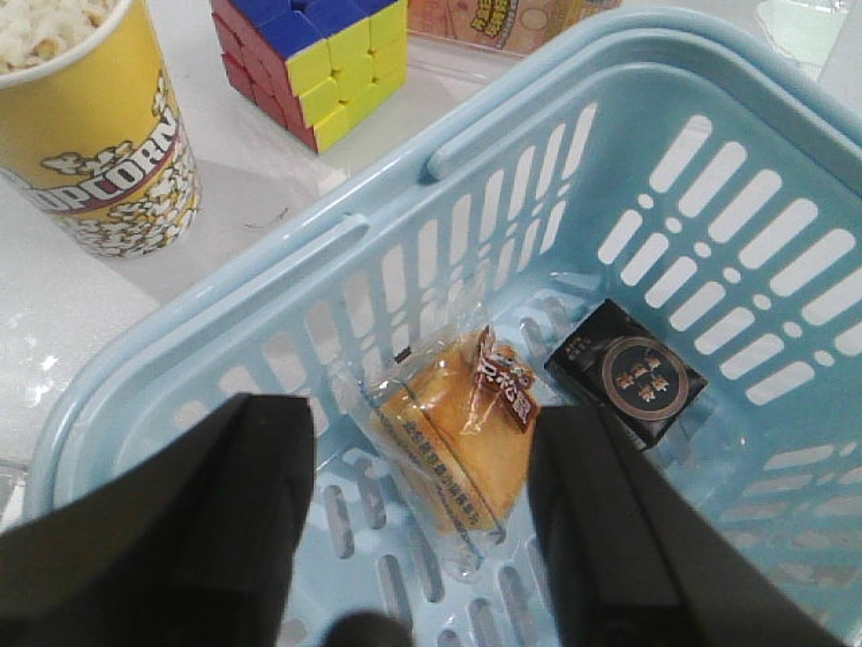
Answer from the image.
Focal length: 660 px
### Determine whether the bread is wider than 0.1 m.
No.

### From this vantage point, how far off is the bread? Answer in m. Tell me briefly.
The camera is 0.320 m from the bread.

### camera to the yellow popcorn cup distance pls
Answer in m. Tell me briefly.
0.312 m or so.

